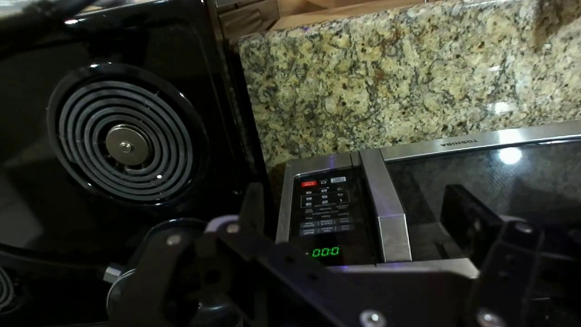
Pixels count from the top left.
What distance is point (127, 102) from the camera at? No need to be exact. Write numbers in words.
seventeen inches
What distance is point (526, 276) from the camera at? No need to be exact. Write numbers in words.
three inches
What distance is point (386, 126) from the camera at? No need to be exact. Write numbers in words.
twenty inches
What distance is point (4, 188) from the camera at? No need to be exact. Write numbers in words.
twenty inches
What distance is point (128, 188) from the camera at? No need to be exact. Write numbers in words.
twenty inches
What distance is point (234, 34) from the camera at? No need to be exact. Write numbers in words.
nineteen inches
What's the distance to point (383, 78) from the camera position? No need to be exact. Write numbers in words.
nineteen inches
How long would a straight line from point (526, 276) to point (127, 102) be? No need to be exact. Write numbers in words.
eighteen inches
